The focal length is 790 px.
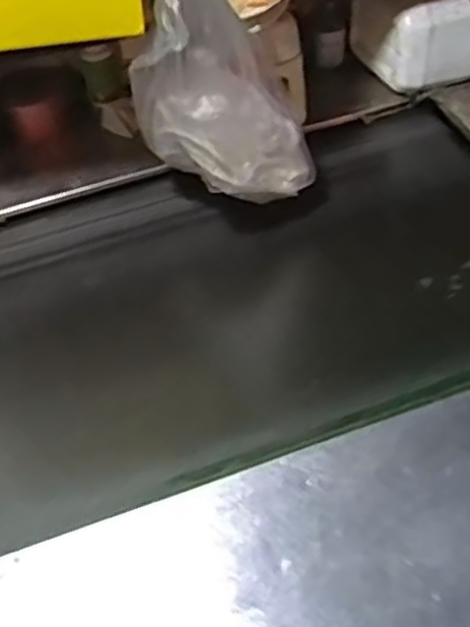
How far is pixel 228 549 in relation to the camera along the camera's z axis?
688mm

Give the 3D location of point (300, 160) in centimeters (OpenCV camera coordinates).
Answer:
(8.0, -18.6, 94.5)

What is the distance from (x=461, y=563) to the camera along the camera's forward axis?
0.669 metres

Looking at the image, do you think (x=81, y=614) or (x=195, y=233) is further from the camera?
(x=195, y=233)

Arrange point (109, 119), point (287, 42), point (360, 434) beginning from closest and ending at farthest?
point (360, 434) < point (287, 42) < point (109, 119)

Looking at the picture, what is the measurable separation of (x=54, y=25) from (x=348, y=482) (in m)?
0.523

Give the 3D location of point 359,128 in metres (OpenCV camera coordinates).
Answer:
(0.181, -0.267, 1.125)

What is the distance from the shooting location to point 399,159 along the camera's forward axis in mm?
1127

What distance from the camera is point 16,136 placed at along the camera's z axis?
3.671ft

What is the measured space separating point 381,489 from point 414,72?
0.627m

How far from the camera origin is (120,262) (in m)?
1.041

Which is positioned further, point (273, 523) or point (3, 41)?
point (3, 41)

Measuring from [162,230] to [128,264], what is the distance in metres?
0.064

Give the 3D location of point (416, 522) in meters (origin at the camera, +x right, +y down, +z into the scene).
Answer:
(0.157, 0.180, 0.693)

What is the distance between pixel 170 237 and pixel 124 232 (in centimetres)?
6.1

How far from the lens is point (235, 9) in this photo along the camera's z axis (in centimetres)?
76.5

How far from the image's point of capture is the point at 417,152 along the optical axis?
1.119m

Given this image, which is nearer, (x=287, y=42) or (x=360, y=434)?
(x=360, y=434)

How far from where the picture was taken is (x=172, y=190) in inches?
41.48

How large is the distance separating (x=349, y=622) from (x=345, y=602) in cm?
1.6

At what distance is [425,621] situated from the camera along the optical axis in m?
0.640

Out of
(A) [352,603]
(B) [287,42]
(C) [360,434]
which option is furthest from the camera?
(B) [287,42]

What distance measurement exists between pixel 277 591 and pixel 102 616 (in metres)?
0.145
